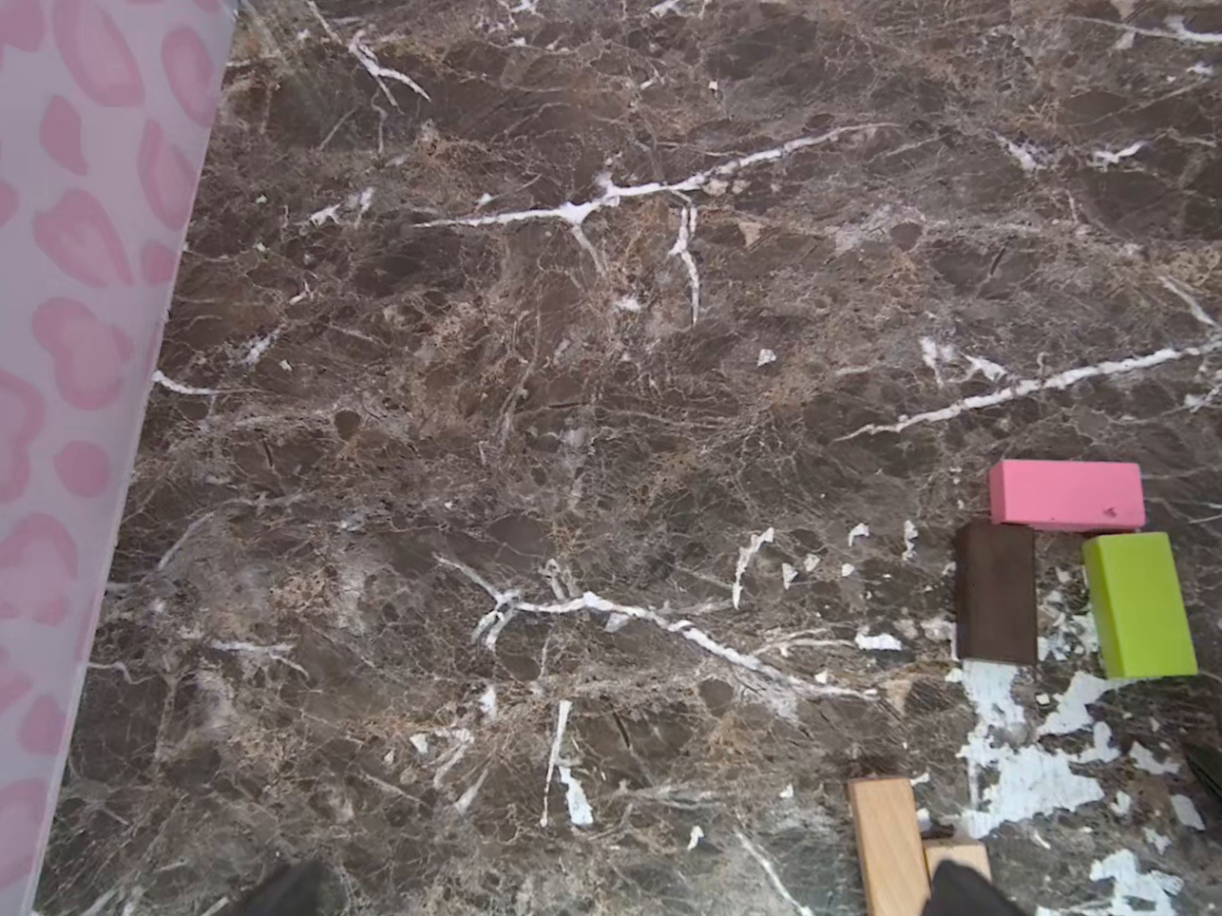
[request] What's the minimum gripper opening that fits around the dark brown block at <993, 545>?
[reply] 1.3 inches, roughly.
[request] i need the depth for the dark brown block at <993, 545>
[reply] It's 11.7 inches away.
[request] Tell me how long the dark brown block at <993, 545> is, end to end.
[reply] I'd say 2.3 inches.
